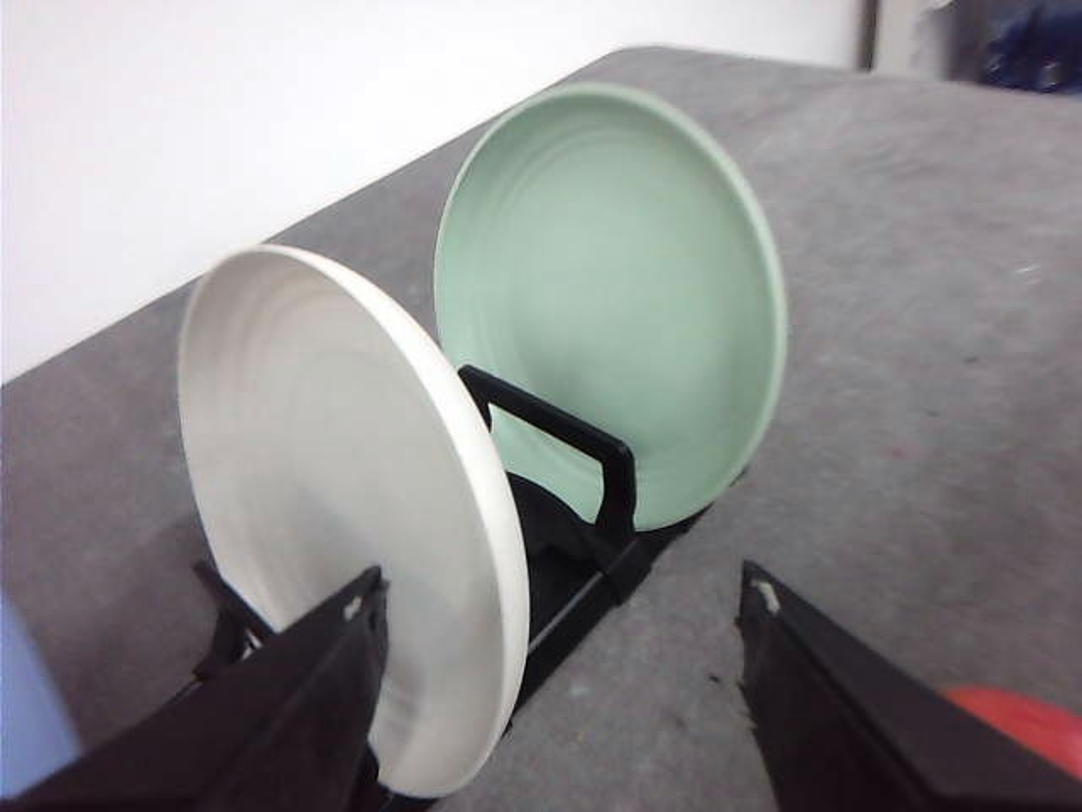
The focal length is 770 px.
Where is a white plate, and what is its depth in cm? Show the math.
Location: (340, 447)
Edges: (197, 290), (514, 699)
Size in the image = √((514 - 197)² + (699 - 290)²) = 517 px
Actual size ≈ 19.2 cm
Distance from the camera = focal length × actual size / size in the image = 770 × 19.2 / 517 = 28.6 cm
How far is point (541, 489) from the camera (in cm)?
38.3
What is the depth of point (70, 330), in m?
0.583
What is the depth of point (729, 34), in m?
1.016
